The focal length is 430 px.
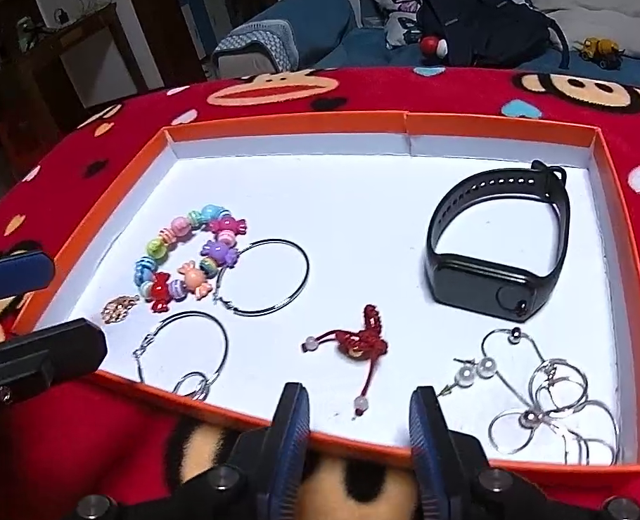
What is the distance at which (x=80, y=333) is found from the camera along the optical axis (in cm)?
11.9

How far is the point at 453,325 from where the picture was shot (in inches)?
6.80

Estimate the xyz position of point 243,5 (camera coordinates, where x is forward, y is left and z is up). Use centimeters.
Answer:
(316.0, 67.9, 214.2)

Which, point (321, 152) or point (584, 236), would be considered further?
point (321, 152)

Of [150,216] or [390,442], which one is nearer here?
[390,442]

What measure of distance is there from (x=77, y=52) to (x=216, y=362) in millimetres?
2937

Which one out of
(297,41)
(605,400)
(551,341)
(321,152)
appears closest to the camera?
(605,400)

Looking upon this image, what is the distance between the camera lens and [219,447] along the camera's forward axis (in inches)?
6.23

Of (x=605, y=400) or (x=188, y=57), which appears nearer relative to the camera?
(x=605, y=400)

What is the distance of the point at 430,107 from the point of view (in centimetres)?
30.7

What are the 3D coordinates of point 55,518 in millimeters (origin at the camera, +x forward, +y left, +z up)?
(145, 126, -115)

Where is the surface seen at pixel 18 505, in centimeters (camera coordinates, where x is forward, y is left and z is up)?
(15.1, 15.5, -11.8)

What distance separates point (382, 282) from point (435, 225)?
0.04 metres

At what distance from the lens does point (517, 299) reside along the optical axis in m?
0.16

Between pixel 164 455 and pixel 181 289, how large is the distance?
0.281ft

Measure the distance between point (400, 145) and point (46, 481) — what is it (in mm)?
272

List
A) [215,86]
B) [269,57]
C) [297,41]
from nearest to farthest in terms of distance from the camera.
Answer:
1. [215,86]
2. [269,57]
3. [297,41]

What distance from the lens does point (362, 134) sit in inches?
10.22

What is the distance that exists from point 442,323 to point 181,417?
11.9 cm

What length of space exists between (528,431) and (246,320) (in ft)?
0.43

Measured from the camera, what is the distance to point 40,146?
237.7cm

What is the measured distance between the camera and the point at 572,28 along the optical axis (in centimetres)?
110.3

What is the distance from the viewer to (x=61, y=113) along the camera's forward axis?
8.075ft
